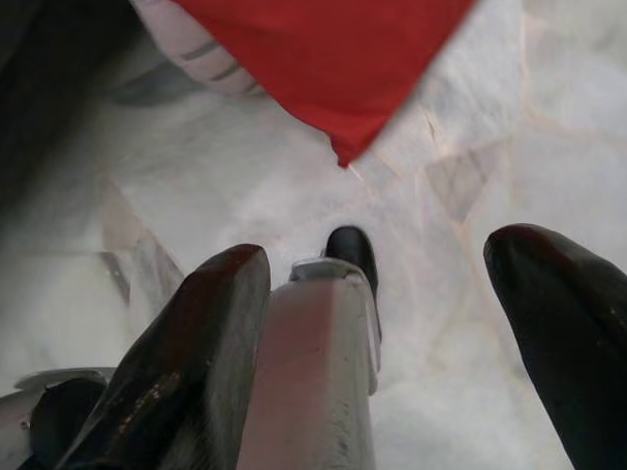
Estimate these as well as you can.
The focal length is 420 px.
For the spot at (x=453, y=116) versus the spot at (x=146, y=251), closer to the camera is the spot at (x=453, y=116).
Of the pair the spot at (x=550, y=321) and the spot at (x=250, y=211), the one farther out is the spot at (x=250, y=211).
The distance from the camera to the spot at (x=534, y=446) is sixty-two centimetres.
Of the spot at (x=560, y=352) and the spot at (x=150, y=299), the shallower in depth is the spot at (x=560, y=352).
